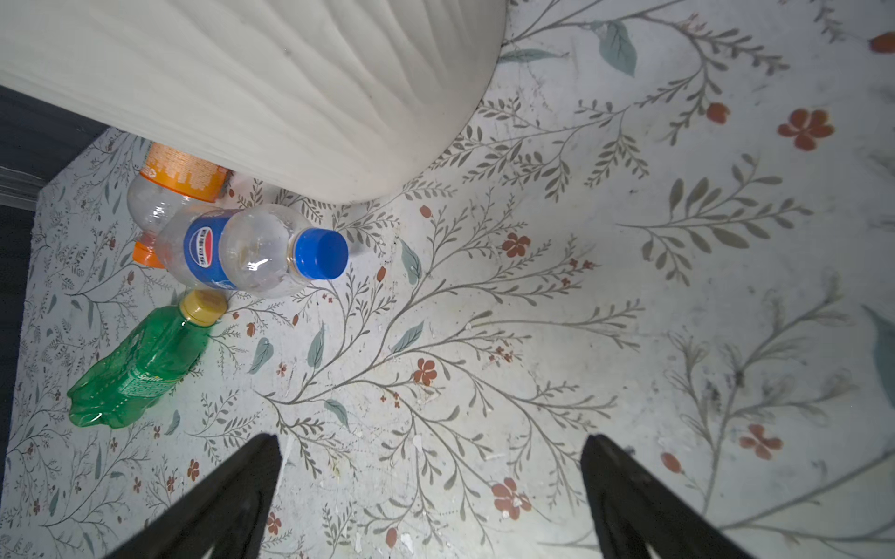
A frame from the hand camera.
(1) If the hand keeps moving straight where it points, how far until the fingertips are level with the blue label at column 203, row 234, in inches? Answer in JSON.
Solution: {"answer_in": 5.5}
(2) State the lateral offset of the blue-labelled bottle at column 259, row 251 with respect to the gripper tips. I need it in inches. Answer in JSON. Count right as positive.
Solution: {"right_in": -4.1}
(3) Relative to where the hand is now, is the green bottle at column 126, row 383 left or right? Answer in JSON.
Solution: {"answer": "left"}
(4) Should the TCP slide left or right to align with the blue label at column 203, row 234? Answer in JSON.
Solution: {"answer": "left"}
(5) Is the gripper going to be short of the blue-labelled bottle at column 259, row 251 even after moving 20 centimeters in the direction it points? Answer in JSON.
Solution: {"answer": false}
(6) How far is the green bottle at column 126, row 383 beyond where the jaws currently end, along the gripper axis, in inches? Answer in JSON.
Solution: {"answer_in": 5.2}
